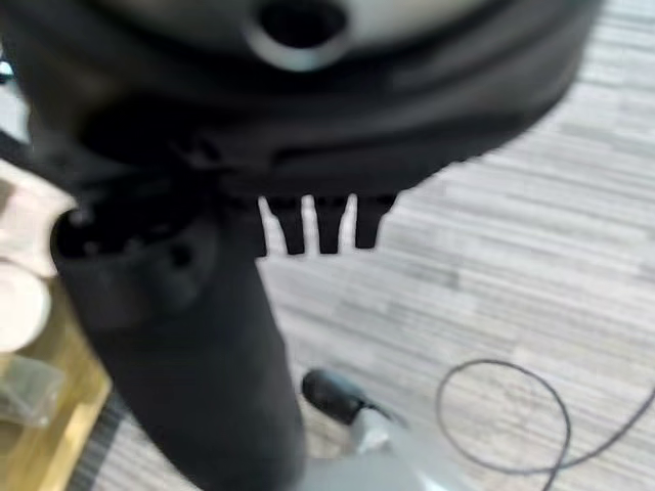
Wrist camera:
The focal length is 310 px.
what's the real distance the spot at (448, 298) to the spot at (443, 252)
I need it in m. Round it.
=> Around 0.08 m, point to point.
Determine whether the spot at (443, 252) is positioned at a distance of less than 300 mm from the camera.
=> Nope
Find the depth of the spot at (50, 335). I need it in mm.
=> Estimated at 537 mm.
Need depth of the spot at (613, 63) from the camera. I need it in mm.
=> Its depth is about 597 mm.
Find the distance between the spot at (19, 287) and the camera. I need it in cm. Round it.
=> Approximately 33 cm.
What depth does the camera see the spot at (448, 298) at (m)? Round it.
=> It's 0.54 m away.
